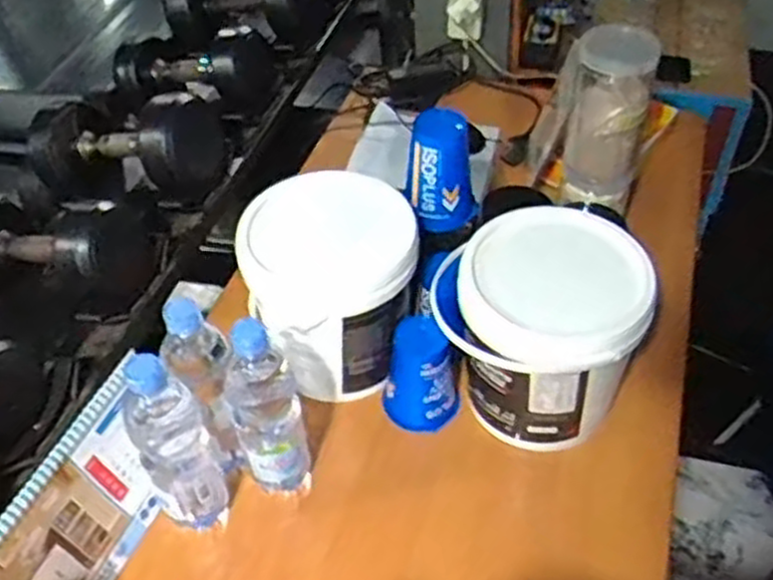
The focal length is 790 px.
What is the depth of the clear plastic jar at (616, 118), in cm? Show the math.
Opposite edges: (623, 24), (588, 202)
Physical size ~ 23.3 cm
Size in the image = sqrt((623 - 588)**2 + (202 - 24)**2) = 181 px
Depth = focal length * physical size / size in the image = 790 * 23.3 / 181 = 101.7 cm
